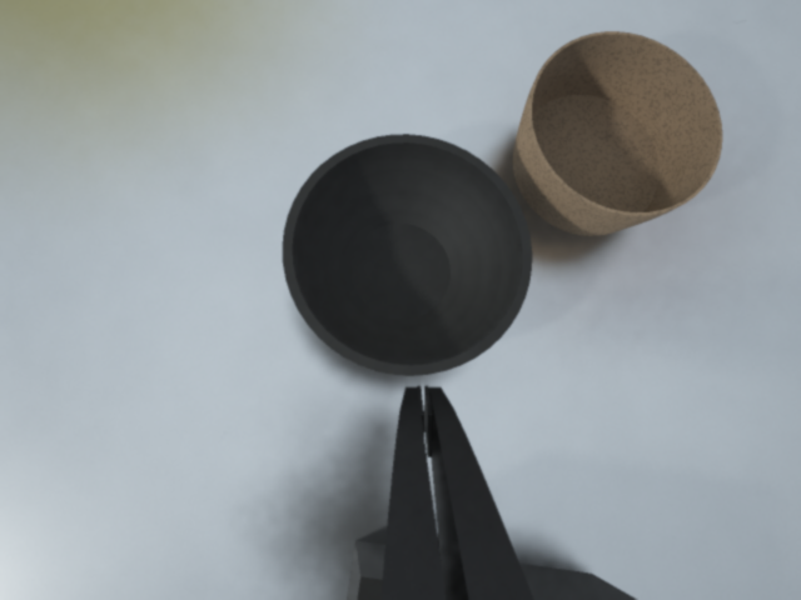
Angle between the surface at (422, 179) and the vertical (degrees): 40°
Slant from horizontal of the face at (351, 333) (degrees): 49°
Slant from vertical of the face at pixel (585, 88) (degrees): 11°
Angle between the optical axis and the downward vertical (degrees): 13°
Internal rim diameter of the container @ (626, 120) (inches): 3 in
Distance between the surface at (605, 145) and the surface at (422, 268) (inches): 4 in
